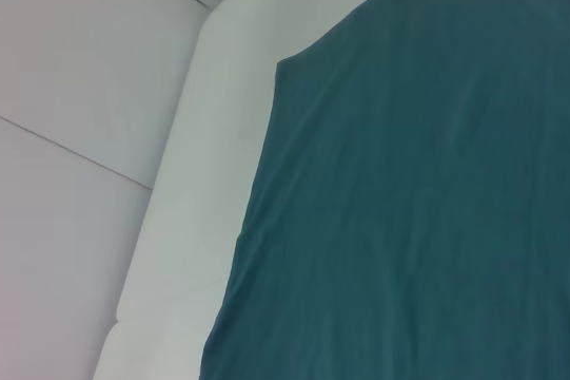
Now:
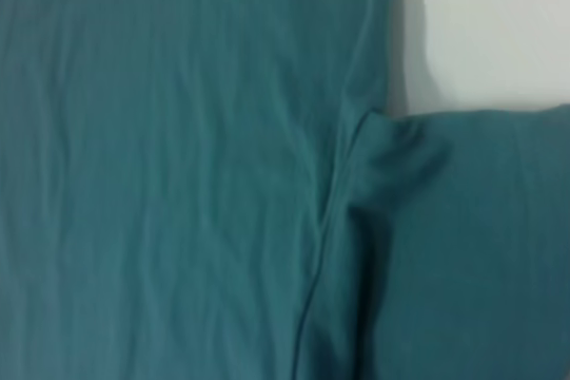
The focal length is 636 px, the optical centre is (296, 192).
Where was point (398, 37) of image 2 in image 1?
out of view
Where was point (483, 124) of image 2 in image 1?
out of view
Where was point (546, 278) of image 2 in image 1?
out of view
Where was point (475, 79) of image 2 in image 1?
out of view
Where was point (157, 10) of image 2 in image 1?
[537, 219]
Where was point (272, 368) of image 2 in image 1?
out of view
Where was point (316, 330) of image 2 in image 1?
out of view
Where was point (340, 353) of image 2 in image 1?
out of view
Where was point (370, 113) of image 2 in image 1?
out of view
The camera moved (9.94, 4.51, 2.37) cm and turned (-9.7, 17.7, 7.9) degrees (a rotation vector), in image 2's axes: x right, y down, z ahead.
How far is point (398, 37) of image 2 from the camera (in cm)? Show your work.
In image 1: out of view, so can't triangulate
Estimated depth ~ 26.5 cm
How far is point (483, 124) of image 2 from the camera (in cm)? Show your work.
In image 1: out of view, so can't triangulate
Estimated depth ~ 23.0 cm
